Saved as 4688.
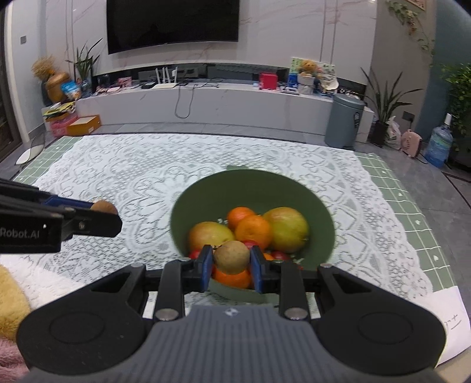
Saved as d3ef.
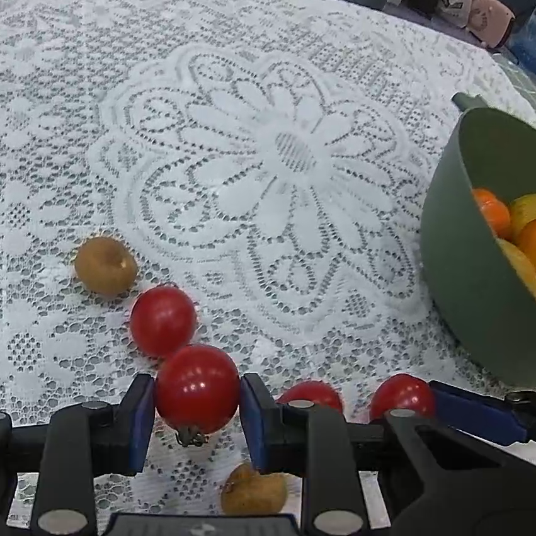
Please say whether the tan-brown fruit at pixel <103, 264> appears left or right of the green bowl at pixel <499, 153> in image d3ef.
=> Left.
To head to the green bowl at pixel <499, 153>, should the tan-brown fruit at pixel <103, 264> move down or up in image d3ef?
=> Up.
